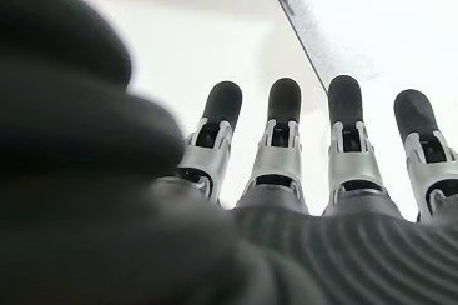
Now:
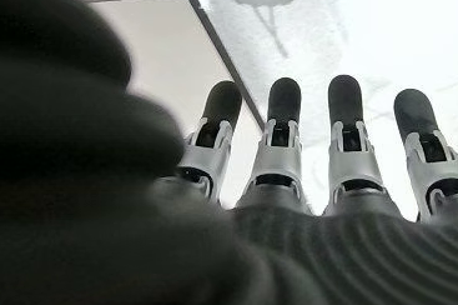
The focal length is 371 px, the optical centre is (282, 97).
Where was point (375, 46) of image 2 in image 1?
out of view
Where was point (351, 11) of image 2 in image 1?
out of view
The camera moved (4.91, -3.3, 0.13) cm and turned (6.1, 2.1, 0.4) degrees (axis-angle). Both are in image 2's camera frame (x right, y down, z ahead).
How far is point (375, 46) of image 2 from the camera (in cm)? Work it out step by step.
Match in image 1: out of view, so can't triangulate
Depth ≈ 54.5 cm
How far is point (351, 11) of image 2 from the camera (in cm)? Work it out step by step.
Match in image 1: out of view, so can't triangulate
Depth ≈ 53.7 cm
